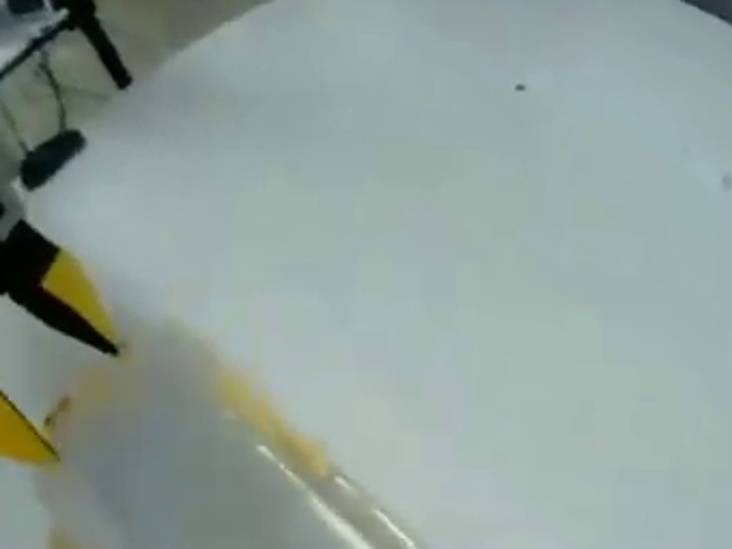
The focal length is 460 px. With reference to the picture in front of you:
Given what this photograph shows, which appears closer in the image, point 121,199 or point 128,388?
point 128,388

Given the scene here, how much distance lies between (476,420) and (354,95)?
1.061 feet

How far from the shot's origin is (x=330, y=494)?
0.208m

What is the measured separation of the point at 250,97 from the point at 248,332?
29.5 centimetres

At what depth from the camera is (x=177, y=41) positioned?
8.464 feet

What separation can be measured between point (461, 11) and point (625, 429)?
1.771 ft

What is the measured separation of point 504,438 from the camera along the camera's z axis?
214 millimetres

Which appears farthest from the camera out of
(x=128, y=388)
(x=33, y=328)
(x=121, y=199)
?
(x=121, y=199)

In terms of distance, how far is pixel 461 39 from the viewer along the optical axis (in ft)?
1.554

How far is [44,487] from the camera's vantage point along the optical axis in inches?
8.71

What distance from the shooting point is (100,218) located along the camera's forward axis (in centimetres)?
37.7

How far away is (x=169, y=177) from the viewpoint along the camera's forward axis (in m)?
0.390

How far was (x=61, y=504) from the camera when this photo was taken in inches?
8.39

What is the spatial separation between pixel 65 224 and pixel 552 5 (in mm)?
683

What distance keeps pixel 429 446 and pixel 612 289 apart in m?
0.151

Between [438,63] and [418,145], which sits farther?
[438,63]

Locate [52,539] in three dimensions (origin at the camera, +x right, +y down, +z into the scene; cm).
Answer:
(-19.3, 16.2, 19.9)

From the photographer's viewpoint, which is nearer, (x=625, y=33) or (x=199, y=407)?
(x=199, y=407)

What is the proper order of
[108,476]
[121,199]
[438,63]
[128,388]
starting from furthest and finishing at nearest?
[438,63] > [121,199] > [128,388] > [108,476]

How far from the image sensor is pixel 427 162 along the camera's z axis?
34.4 centimetres

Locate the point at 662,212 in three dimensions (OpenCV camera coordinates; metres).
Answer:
(0.223, -0.055, 0.289)

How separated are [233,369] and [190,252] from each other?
11.1 cm

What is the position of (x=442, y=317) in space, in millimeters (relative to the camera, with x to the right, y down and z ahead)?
(44, 24, 261)
